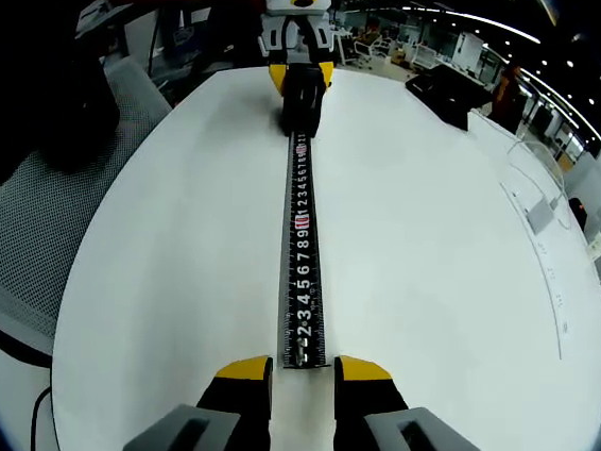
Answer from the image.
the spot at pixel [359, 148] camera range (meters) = 0.255
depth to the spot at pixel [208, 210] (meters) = 0.185
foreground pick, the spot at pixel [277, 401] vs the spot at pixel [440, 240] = spot at pixel [277, 401]
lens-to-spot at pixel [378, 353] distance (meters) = 0.124
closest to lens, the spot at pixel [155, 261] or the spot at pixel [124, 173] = spot at pixel [155, 261]
